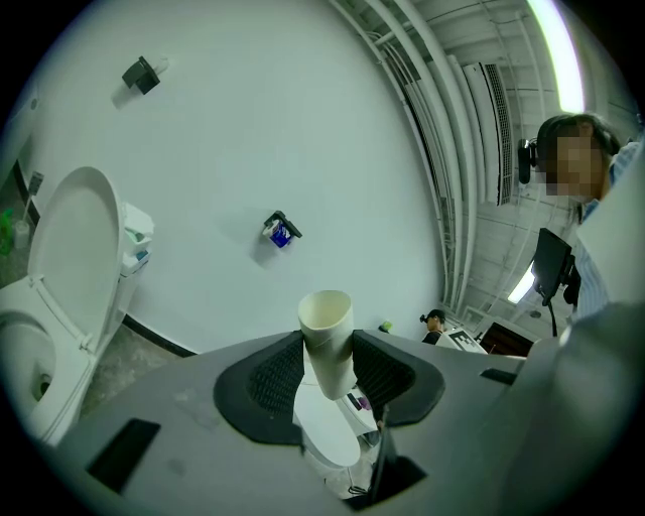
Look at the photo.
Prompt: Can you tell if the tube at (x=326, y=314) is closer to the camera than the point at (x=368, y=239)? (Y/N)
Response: Y

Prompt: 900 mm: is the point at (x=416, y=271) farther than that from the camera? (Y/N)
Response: Y

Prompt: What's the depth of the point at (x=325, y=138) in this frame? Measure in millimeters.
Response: 748 mm

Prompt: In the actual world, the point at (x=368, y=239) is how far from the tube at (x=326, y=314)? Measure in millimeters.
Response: 1125 mm

